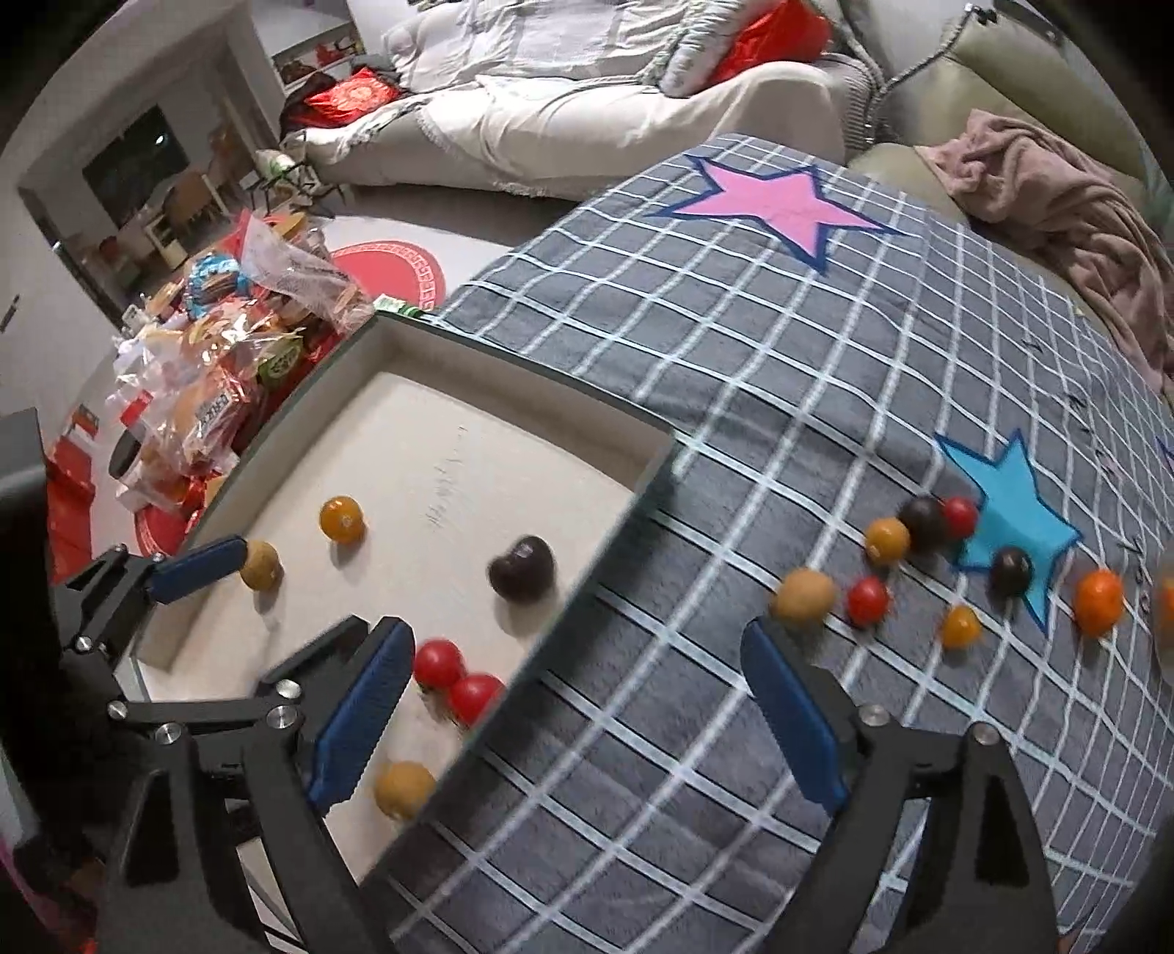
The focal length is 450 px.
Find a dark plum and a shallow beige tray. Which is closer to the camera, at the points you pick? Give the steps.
Dark plum: at (520, 569), depth: about 17.4 cm
Shallow beige tray: at (514, 367), depth: about 21.8 cm
Compare the depths: 17.4 < 21.8
Answer: dark plum
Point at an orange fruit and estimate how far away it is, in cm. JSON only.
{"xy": [340, 517], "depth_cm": 20.3}
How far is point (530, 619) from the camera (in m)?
0.19
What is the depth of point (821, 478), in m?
0.20
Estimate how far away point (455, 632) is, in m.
0.19
